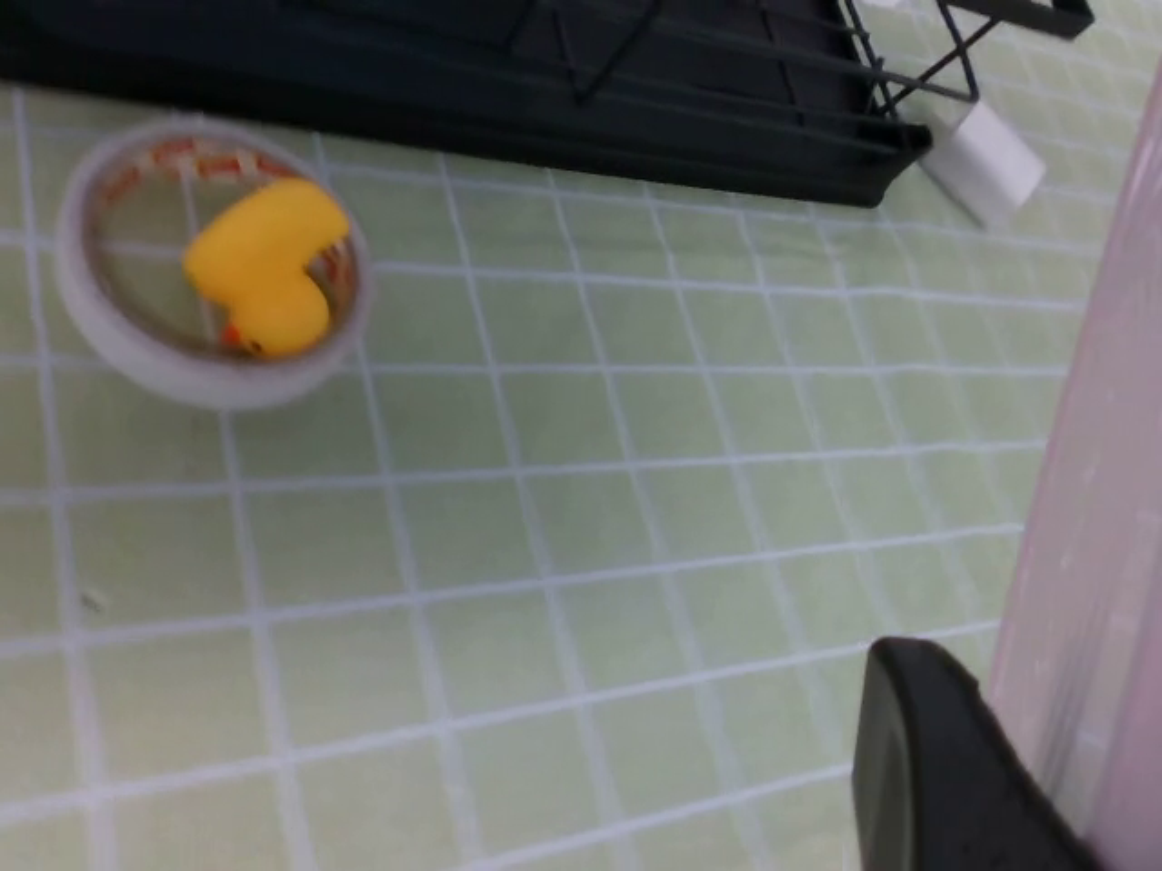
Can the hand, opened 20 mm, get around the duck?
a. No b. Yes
a. No
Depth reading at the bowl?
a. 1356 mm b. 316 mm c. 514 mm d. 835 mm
b. 316 mm
